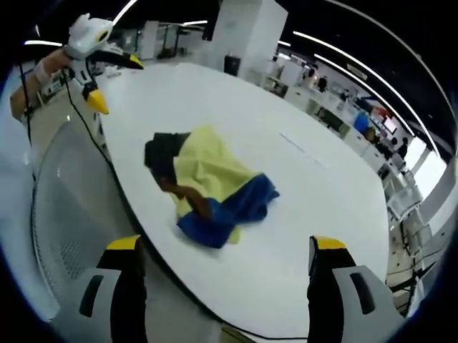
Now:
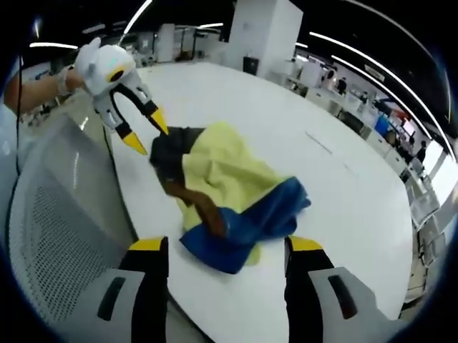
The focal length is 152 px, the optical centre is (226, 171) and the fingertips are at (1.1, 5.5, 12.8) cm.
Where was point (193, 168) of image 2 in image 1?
[183, 168]
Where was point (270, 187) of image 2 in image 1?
[243, 182]
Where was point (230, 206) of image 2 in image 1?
[213, 197]
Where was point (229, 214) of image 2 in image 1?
[213, 203]
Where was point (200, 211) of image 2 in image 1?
[190, 201]
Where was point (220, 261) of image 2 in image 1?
[208, 239]
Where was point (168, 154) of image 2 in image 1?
[160, 157]
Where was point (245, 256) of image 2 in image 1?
[227, 234]
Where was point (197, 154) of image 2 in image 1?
[185, 156]
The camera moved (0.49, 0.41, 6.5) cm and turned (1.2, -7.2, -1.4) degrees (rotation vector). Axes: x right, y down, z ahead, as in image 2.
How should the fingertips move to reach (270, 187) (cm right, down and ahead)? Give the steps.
Same point in image 1: (243, 182)
Lens distortion: small
With the camera's turn undone = (243, 182) rotated by (-1.2, 7.2, 1.4) degrees = (262, 186)
Parallax in x = 262 - 270 = -8 px, too small to triangulate
Depth by eye: about 21.5 cm
Right of the camera: about 6.4 cm
Down from the camera: about 2.3 cm
From the fingertips = (right, down, depth) - fingertips = (6.4, 2.3, 21.5) - (1.1, 5.5, 12.8) = (5.3, -3.2, 8.7) cm
Between the fingers? no
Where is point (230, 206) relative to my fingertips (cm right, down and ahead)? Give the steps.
Same point in image 1: (213, 197)
Lens distortion: small
With the camera's turn undone = (213, 197) rotated by (-1.2, 7.2, 1.4) degrees = (231, 200)
Parallax in y = 200 - 206 = -6 px, too small to triangulate
Depth by eye: about 21.3 cm
Right of the camera = (x - centre x) * depth / focal length = (230 - 226) * 21.3 / 152 = 0.6 cm
Down from the camera = (y - centre y) * depth / focal length = (206 - 171) * 21.3 / 152 = 4.9 cm
From the fingertips = (right, down, depth) - fingertips = (0.6, 4.9, 21.3) - (1.1, 5.5, 12.8) = (-0.5, -0.6, 8.5) cm
Between the fingers? no
